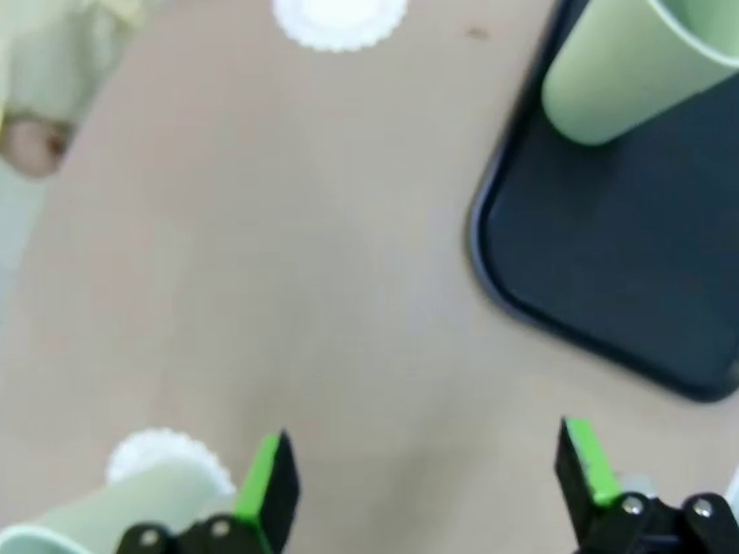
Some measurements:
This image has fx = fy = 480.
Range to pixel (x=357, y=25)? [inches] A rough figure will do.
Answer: Roughly 12in.
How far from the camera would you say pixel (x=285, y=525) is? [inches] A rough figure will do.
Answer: It's about 4in away.
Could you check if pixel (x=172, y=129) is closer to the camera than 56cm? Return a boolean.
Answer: True
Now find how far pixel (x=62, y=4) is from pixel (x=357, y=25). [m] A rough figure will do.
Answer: My estimate is 0.32m.
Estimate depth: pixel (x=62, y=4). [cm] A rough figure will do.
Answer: The depth is 35cm.
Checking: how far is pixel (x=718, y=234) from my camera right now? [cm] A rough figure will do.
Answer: It's about 30cm away.
